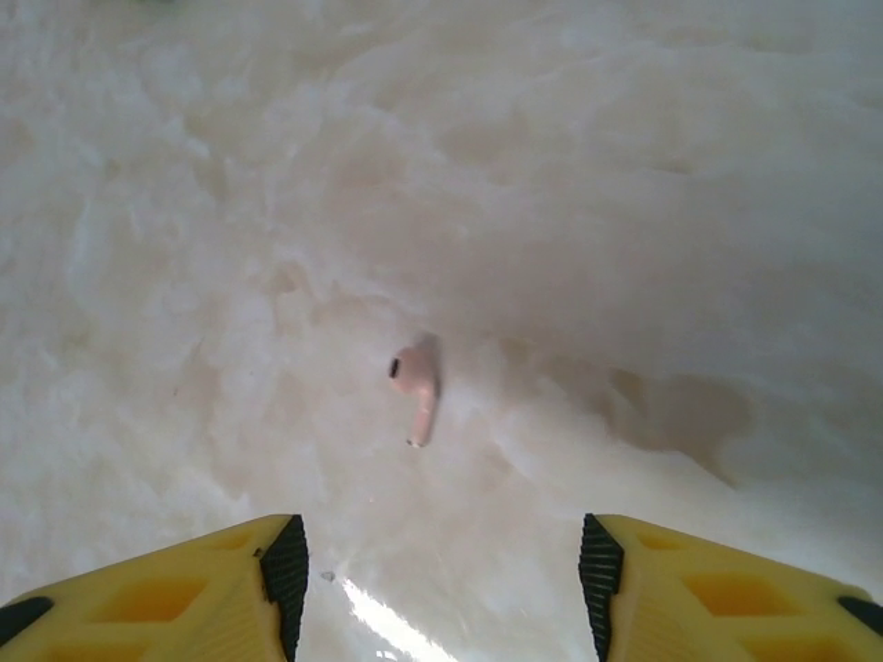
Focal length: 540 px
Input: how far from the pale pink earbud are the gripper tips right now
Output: 88 mm
